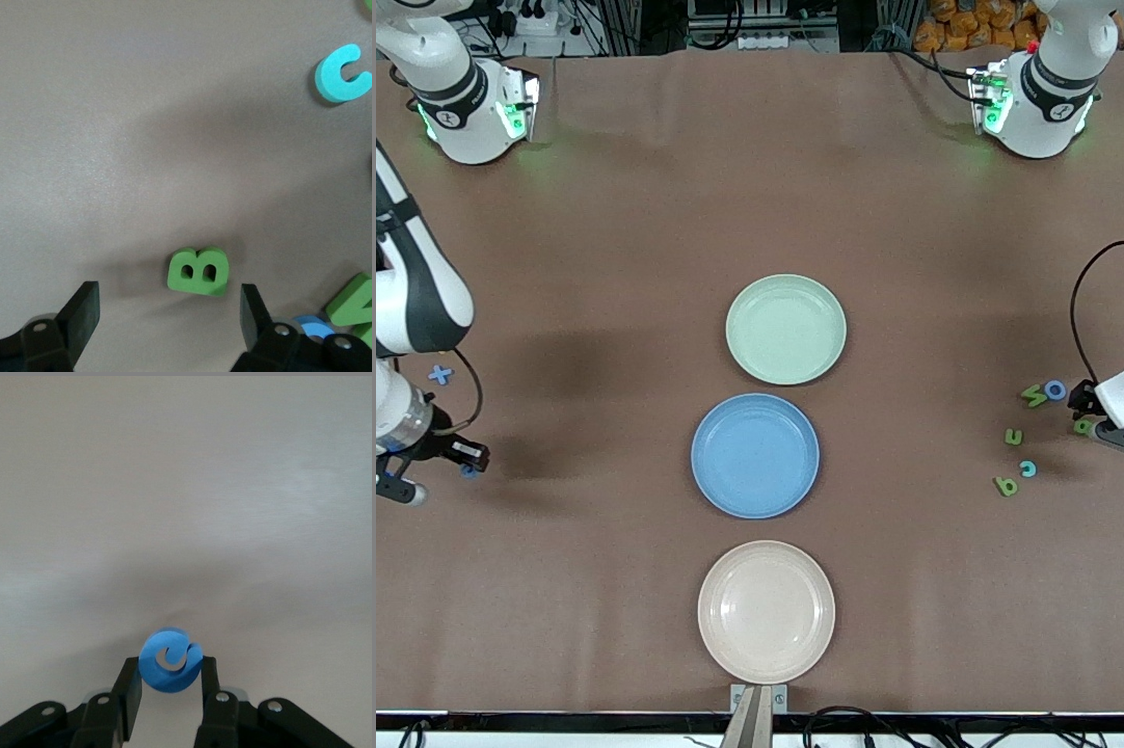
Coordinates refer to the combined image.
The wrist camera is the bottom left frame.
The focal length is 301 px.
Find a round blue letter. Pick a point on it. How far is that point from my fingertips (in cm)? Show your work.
Where the fingertips would meet: pixel (170, 672), depth ≈ 16.4 cm
Round blue letter: pixel (169, 659), depth ≈ 15.2 cm
Ahead = object depth - fingertip depth = 15.2 - 16.4 = -1.2 cm
Right of the fingertips ≈ 0.0 cm
Down from the fingertips ≈ -1.1 cm
Distance = sqrt(ahead^2 + right^2 + down^2) = sqrt((-1.2)^2 + 0.0^2 + (-1.1)^2) = 1.6 cm
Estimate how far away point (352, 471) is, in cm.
20.7
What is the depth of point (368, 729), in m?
0.222
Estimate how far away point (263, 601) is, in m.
0.220
